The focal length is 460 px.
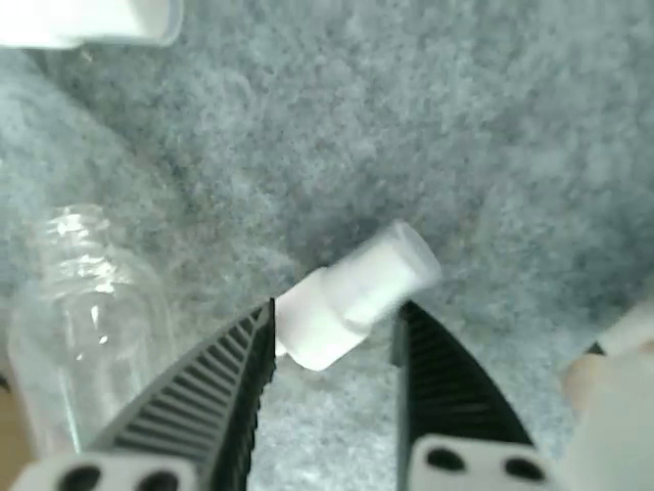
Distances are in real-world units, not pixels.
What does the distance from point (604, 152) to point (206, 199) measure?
0.10 meters

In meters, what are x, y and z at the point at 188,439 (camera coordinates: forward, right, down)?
(0.082, -0.024, 0.034)

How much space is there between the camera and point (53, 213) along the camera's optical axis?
0.452ft

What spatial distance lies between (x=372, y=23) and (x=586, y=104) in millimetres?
51

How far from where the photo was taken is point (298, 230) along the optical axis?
0.420ft

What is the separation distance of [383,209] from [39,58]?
0.10m

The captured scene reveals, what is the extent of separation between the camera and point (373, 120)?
0.11 metres

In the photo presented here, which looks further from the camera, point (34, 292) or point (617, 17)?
point (34, 292)

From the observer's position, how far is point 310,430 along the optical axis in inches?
6.27

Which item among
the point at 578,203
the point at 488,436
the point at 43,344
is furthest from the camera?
the point at 43,344

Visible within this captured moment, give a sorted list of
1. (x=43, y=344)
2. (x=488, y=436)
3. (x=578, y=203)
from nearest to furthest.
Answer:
(x=488, y=436) < (x=578, y=203) < (x=43, y=344)

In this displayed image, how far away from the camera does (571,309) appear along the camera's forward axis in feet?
0.41

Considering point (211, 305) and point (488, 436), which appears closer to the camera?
point (488, 436)

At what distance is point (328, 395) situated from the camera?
0.497 ft

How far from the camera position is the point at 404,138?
0.371 feet

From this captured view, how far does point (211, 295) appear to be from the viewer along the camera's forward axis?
14.2 centimetres

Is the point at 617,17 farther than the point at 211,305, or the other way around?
the point at 211,305

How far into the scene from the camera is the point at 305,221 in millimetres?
127

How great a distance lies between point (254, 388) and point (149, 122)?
0.241 feet

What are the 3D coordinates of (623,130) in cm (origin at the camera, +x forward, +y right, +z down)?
(10.5, 6.8, -2.7)

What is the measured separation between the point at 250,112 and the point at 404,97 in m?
0.04

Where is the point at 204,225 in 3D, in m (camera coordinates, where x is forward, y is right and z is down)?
(0.132, -0.035, -0.006)

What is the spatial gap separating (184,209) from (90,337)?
58 millimetres
